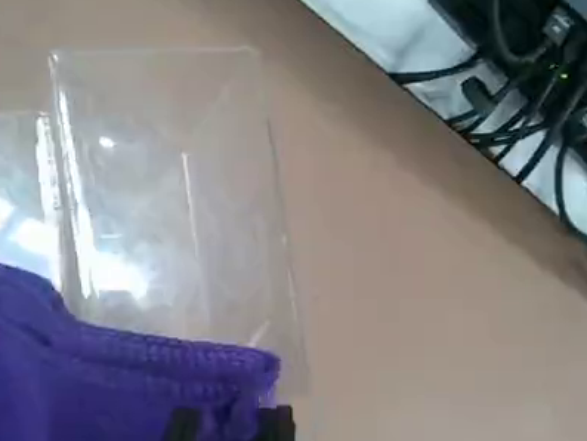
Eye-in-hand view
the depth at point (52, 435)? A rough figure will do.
198 mm
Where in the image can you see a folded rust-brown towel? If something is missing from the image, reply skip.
skip
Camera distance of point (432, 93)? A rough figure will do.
425 mm
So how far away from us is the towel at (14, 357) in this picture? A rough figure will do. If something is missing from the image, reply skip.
196 mm
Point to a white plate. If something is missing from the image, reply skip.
skip
